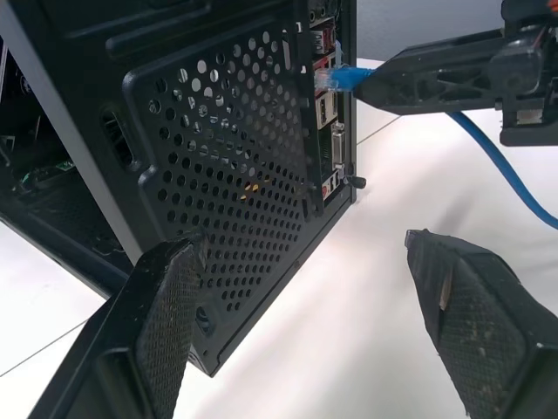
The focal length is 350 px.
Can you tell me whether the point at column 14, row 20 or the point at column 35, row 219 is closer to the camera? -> the point at column 14, row 20
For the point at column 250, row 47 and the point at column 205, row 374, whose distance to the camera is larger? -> the point at column 205, row 374
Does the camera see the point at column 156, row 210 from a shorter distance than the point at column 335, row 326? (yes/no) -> yes
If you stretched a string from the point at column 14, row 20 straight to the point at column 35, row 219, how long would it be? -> 13.2 in
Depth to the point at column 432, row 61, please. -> 5.8 in
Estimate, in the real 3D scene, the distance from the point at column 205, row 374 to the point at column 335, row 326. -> 3.4 in
